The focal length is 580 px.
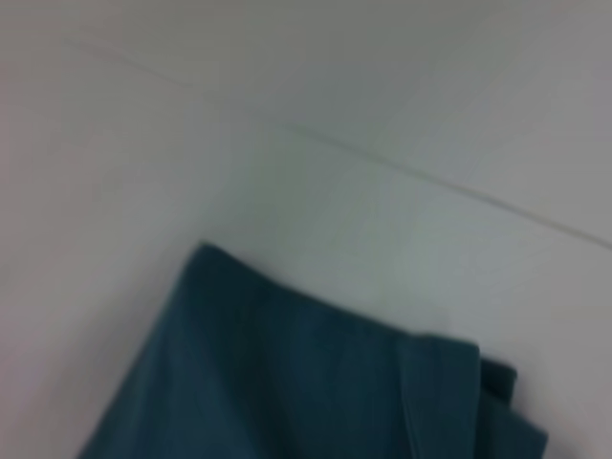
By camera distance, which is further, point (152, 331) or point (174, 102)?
point (174, 102)

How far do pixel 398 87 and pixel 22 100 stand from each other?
38.9 centimetres

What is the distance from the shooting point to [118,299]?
450 millimetres

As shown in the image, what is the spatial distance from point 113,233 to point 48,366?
0.392 feet

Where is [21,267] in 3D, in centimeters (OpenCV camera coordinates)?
(-23.6, 2.9, 47.6)

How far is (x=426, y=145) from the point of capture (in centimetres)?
51.6

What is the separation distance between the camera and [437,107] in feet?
1.783

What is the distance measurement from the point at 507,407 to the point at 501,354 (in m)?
0.043

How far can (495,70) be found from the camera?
1.855 ft

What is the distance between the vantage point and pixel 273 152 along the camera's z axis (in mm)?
530

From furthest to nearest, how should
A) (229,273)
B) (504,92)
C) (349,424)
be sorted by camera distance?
1. (504,92)
2. (229,273)
3. (349,424)

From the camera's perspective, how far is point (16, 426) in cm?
39.6

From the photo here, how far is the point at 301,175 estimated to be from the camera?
0.509m

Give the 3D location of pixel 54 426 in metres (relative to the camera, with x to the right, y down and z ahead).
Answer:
(-0.174, 0.132, 0.394)

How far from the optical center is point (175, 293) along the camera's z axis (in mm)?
447

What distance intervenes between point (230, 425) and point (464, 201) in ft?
0.828

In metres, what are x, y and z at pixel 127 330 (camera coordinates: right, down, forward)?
(-0.137, 0.074, 0.433)

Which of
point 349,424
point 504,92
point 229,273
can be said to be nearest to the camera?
point 349,424

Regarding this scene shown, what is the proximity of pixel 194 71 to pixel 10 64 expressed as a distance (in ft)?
0.709

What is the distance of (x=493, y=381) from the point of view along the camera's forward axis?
0.380 meters

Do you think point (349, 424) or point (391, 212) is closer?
point (349, 424)

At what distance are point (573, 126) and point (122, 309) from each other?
408 mm

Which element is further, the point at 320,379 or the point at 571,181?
the point at 571,181
